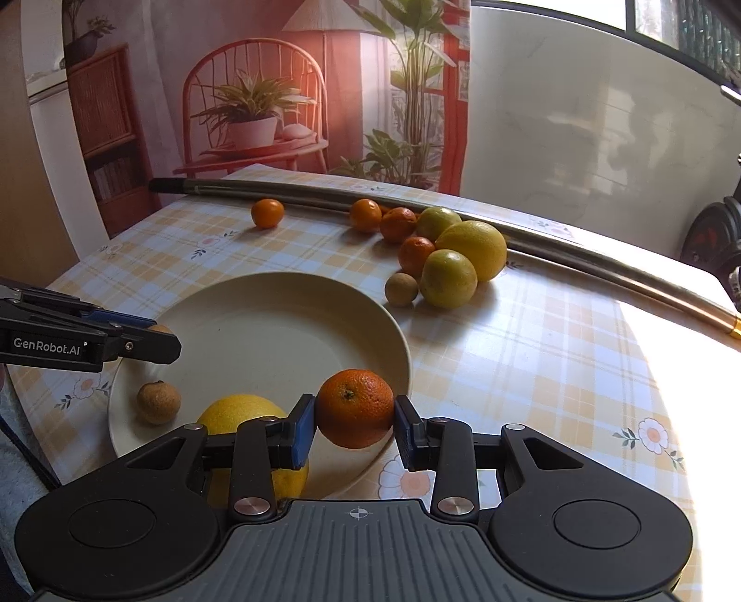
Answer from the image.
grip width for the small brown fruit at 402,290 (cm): 2.7
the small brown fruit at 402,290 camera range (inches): 10.8
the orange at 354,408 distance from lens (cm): 13.0
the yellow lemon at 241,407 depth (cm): 13.7
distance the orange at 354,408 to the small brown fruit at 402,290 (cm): 16.1
